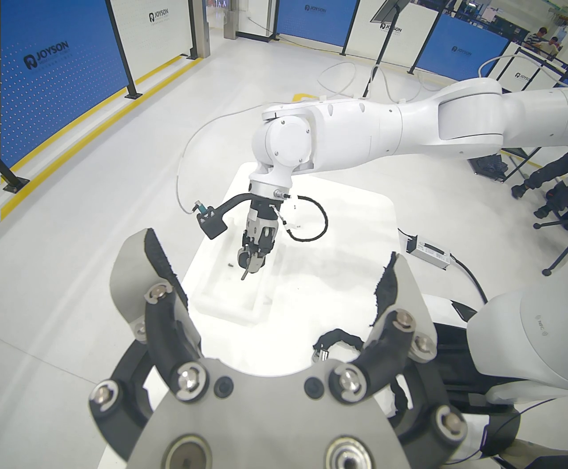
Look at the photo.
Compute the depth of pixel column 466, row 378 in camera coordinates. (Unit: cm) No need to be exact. About 68 centimetres.
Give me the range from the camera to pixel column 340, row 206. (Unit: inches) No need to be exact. Looks like 29 inches.
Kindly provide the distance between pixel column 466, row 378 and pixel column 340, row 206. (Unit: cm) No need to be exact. Straight line: 74 centimetres.
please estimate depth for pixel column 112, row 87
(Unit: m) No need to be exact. I'd estimate 1.96 metres.
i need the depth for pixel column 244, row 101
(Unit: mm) Pixel column 244, row 101 sits about 2423 millimetres away.
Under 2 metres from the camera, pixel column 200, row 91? Nope
